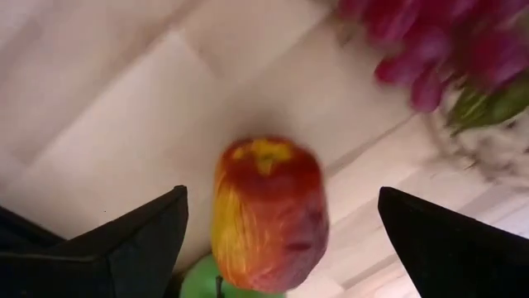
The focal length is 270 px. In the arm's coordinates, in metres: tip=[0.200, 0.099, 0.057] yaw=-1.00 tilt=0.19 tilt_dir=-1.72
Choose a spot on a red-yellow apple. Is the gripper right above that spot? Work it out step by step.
Red-yellow apple: pixel (269, 213)
Going straight down, the gripper lands at: (273, 157)
Error right in the picture: about -0.005 m
Error up in the picture: about -0.019 m
Picture right, in the arm's axes = (cos(yaw), sin(yaw)) = (cos(-1.00), sin(-1.00)) = (0.540, -0.841)
Picture up, in the arm's axes = (-sin(yaw), cos(yaw)) = (0.841, 0.540)
Move = error right * picture right + error up * picture up = -0.005 * (0.540, -0.841) + (-0.019) * (0.841, 0.540) = (-0.019, -0.006) m
Target = tip + move = (0.200, 0.099) + (-0.019, -0.006) = (0.181, 0.093) m
Length of the move = sqrt((-0.019)^2 + (-0.006)^2) = 0.01992 m
Lined up (within 0.02 m)? 0.01992 < 0.02, so yes
